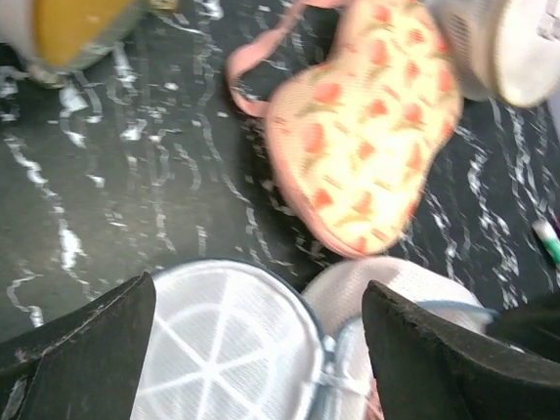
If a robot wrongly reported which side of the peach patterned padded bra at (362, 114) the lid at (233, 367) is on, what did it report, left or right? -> right
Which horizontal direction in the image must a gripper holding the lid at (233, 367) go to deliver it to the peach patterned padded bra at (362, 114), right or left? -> right
